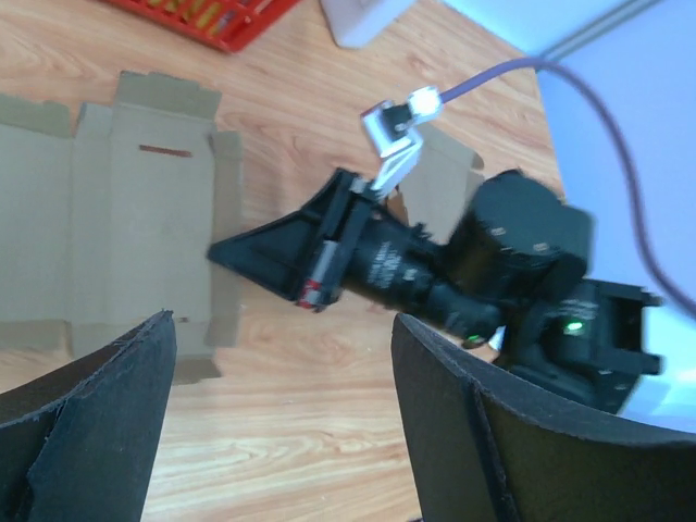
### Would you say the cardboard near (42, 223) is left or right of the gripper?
left

